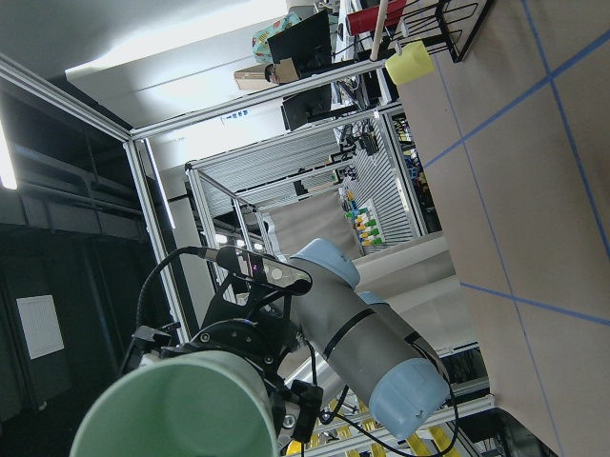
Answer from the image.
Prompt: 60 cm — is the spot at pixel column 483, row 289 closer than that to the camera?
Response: No

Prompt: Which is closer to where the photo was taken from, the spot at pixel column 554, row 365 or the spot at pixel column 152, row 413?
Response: spot at pixel column 152, row 413

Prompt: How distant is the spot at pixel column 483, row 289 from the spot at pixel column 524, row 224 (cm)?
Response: 40.2

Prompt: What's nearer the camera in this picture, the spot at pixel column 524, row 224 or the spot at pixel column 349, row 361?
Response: spot at pixel column 349, row 361

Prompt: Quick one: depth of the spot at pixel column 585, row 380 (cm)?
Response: 83.2

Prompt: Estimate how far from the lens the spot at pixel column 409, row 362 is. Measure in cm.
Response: 42.2

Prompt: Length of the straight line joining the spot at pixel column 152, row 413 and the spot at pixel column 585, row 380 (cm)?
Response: 86.1

